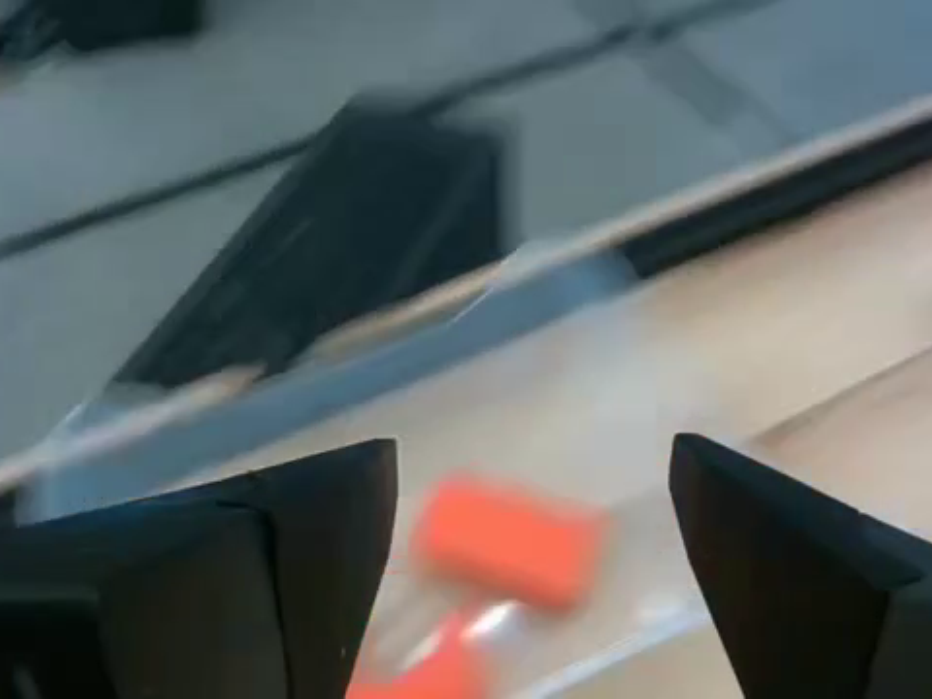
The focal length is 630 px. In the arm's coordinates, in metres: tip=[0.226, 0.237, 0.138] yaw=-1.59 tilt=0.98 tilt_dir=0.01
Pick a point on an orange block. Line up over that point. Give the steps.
Orange block: at (509, 540)
Spot straight below the gripper: (521, 643)
Offset right in the picture ≈ -0.003 m
Offset up in the picture ≈ 0.026 m
Picture right, in the arm's axes = (cos(yaw), sin(yaw)) = (cos(-1.59), sin(-1.59)) = (-0.019, -1.000)
Picture up, in the arm's axes = (-sin(yaw), cos(yaw)) = (1.000, -0.019)
Move = offset right · picture right + offset up · picture up = -0.003 · (-0.019, -1.000) + 0.026 · (1.000, -0.019) = (0.026, 0.003) m
Goal = tip + move = (0.226, 0.237) + (0.026, 0.003) = (0.252, 0.240) m
Distance to move = √(0.026² + 0.003²) = 0.026 m
Lined up before the move (within 0.02 m)? 0.026 ≥ 0.02, so no
